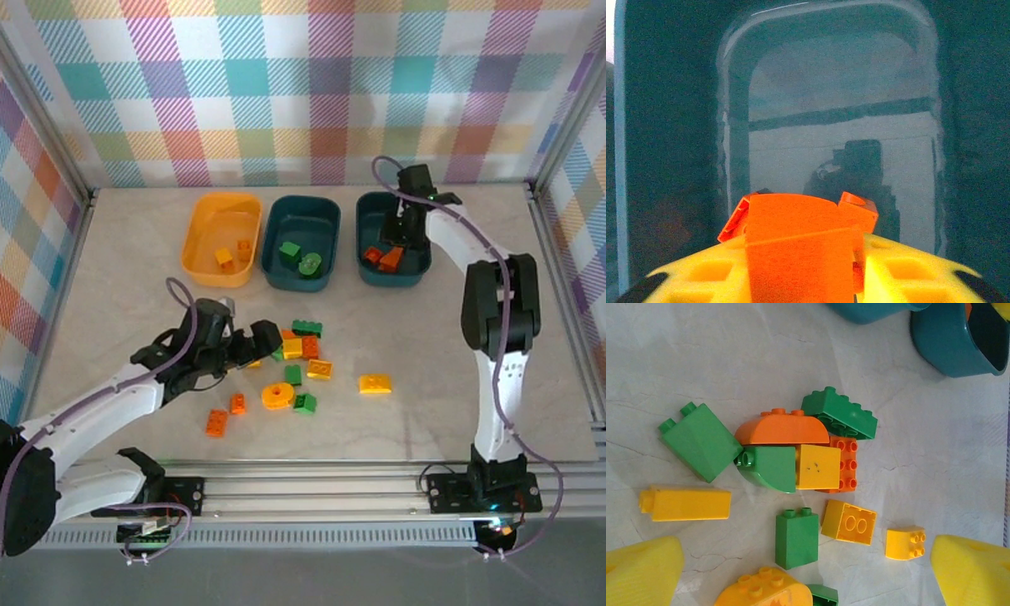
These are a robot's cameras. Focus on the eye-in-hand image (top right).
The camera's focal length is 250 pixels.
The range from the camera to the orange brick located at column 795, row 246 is 0.065 m.
